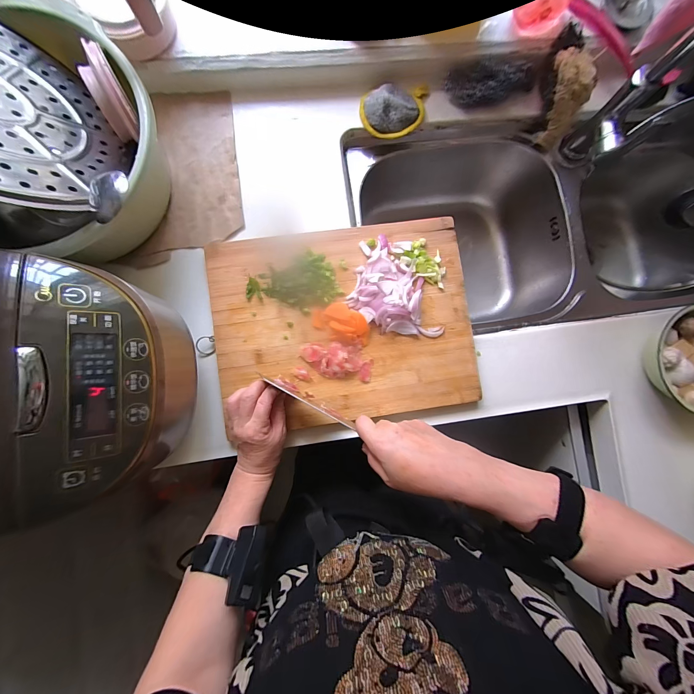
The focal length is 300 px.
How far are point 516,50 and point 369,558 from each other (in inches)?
30.92

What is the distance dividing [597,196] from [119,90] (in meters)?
0.882

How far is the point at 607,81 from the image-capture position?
54.3 cm

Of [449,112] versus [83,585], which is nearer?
[449,112]

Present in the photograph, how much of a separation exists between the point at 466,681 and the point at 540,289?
64.4 centimetres

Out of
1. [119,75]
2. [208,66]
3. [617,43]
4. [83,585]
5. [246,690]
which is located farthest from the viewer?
[83,585]

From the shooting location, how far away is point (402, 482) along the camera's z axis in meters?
0.300

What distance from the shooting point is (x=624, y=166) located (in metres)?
0.618

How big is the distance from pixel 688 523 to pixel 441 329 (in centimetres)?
52.0

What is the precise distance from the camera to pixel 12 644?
1.713ft

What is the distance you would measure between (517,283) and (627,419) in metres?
0.351

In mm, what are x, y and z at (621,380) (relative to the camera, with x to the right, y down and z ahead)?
(464, 57, 500)

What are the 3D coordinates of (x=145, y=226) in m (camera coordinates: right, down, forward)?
(-0.308, -0.185, 0.452)

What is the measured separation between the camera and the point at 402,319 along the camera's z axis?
0.456m

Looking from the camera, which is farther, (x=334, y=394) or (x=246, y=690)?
(x=334, y=394)

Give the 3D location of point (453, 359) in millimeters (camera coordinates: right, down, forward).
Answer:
(168, 20, 467)

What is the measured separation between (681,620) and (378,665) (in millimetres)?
201

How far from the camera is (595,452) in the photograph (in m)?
0.534

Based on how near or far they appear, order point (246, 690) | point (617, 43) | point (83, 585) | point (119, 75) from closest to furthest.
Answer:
point (246, 690)
point (119, 75)
point (617, 43)
point (83, 585)

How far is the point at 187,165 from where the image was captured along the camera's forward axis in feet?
1.548

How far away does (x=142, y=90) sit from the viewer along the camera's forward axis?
0.356 meters

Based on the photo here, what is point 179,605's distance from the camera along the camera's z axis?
0.996 feet

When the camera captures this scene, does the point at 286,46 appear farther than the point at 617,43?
No
